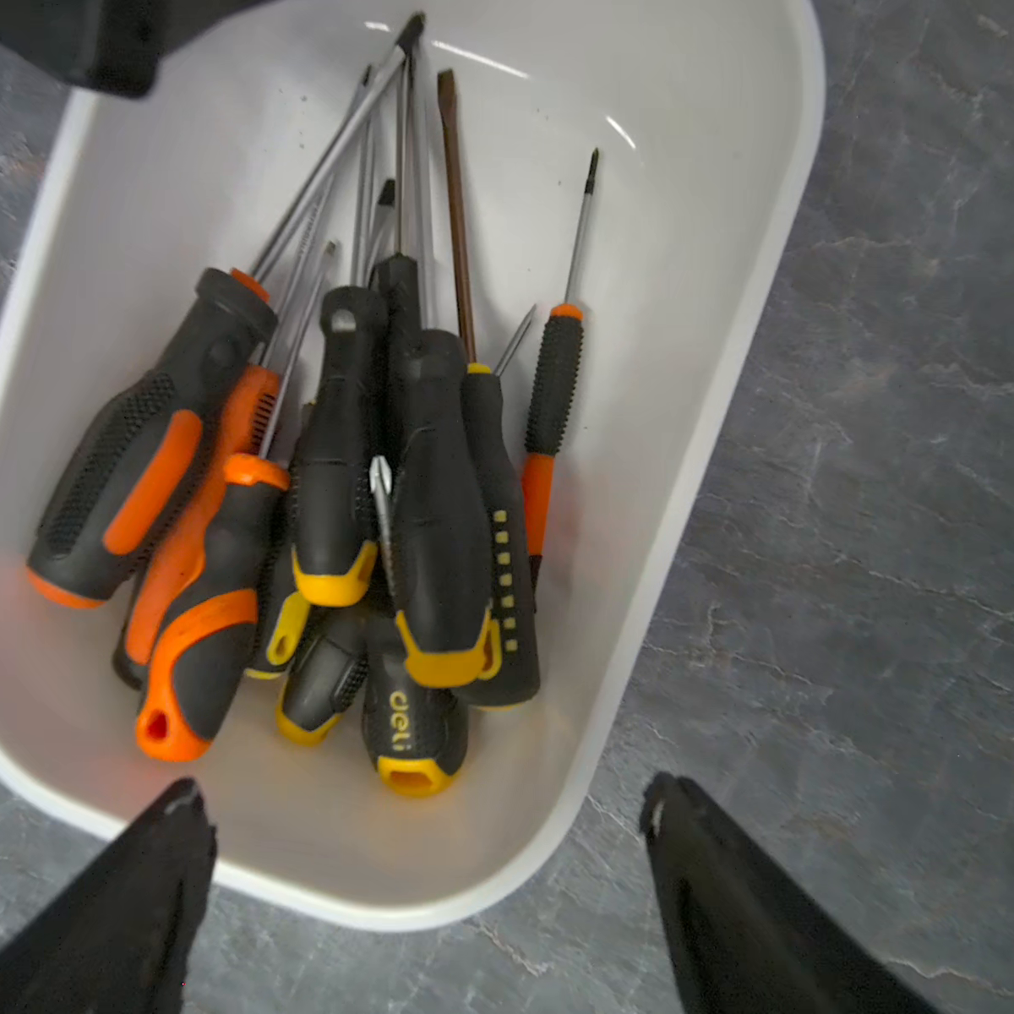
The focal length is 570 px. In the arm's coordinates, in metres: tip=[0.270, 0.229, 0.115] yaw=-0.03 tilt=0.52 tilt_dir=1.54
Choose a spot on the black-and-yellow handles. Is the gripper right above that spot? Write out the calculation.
Black-and-yellow handles: pixel (413, 730)
Spot straight below the gripper: (426, 699)
Gap right in the picture ≈ -0.004 m
Gap up in the picture ≈ -0.008 m
Picture right, in the arm's axes = (cos(yaw), sin(yaw)) = (cos(-0.03), sin(-0.03)) = (1.000, -0.030)
Picture up, in the arm's axes = (-sin(yaw), cos(yaw)) = (0.030, 1.000)
Move = gap right × picture right + gap up × picture up = -0.004 × (1.000, -0.030) + (-0.008) × (0.030, 1.000) = (-0.004, -0.008) m
New position = tip + move = (0.270, 0.229) + (-0.004, -0.008) = (0.266, 0.221) m
Length of the move = √((-0.004)² + (-0.008)²) = 0.009 m
Lined up (within 0.02 m)? 0.009 < 0.02, so yes
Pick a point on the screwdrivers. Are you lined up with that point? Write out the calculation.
Screwdrivers: pixel (358, 492)
Spot straight below the gripper: (426, 699)
Gap right in the picture ≈ -0.019 m
Gap up in the picture ≈ 0.055 m
Picture right, in the arm's axes = (cos(yaw), sin(yaw)) = (cos(-0.03), sin(-0.03)) = (1.000, -0.030)
Picture up, in the arm's axes = (-sin(yaw), cos(yaw)) = (0.030, 1.000)
Move = gap right × picture right + gap up × picture up = -0.019 × (1.000, -0.030) + 0.055 × (0.030, 1.000) = (-0.017, 0.056) m
New position = tip + move = (0.270, 0.229) + (-0.017, 0.056) = (0.253, 0.285) m
Length of the move = √((-0.017)² + 0.056²) = 0.059 m
Lined up (within 0.02 m)? 0.059 ≥ 0.02, so no
